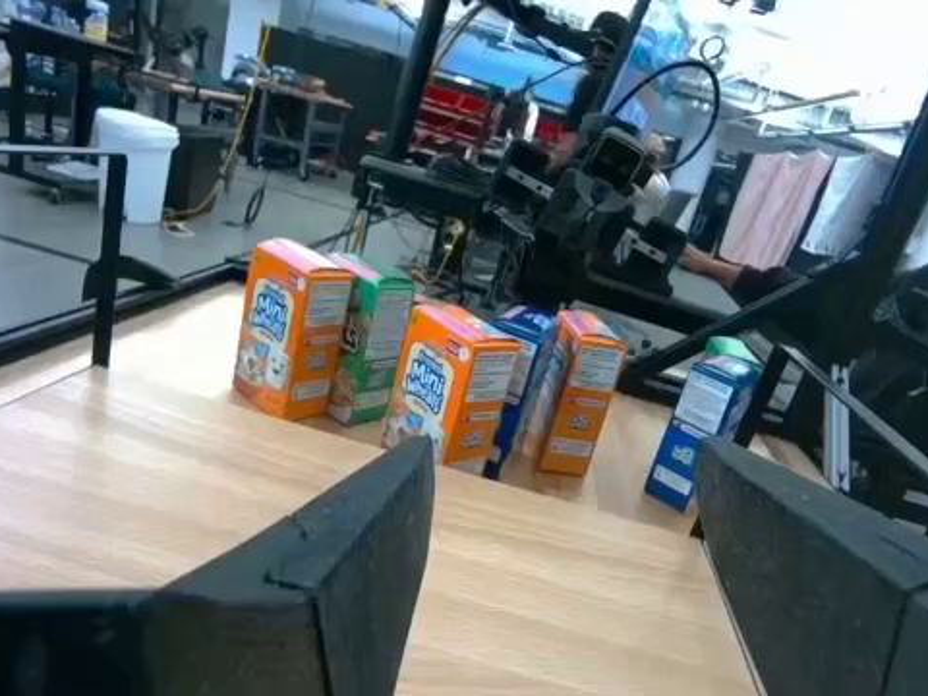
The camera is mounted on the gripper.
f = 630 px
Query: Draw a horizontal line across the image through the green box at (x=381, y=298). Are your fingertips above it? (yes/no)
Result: no
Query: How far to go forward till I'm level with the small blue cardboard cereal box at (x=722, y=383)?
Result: 14.0 inches
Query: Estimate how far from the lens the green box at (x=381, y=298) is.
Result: 18.6 inches
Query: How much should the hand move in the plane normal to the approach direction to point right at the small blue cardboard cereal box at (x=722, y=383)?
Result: right by 6.1 inches; down by 5.3 inches
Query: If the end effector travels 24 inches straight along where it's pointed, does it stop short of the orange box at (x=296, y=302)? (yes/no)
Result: no
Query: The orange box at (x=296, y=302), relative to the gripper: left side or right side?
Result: left
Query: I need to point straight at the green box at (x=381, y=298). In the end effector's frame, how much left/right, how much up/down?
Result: left by 4.3 inches; down by 2.6 inches
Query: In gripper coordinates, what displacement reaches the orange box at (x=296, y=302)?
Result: left by 6.5 inches; down by 2.5 inches; forward by 13.4 inches
